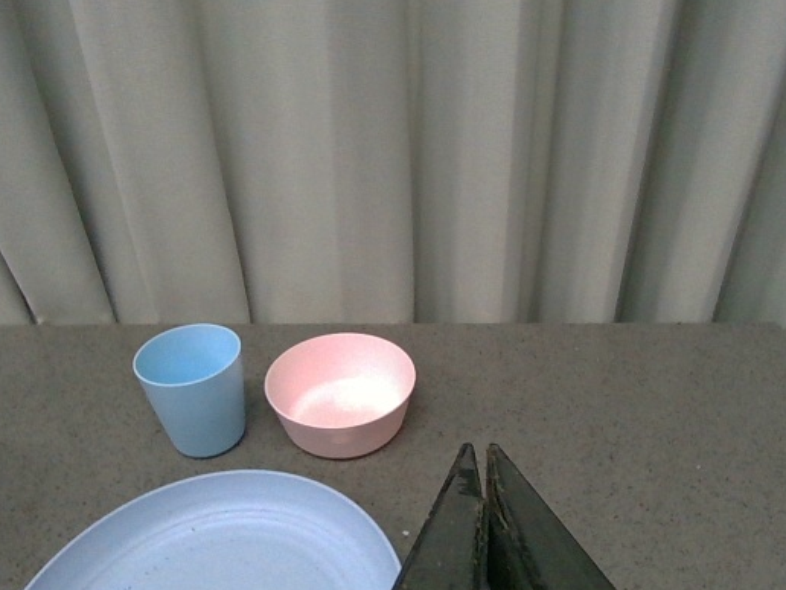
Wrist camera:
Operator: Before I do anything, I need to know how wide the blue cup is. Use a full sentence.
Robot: In reality, the blue cup is 6.6cm wide.
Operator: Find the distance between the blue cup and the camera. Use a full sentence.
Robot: The distance from the camera to the blue cup comes out to 48.3cm.
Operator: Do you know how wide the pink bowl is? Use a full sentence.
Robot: The width across the pink bowl works out to 11.3cm.
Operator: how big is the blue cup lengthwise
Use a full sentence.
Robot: The longest measurement of the blue cup is around 10.1cm.
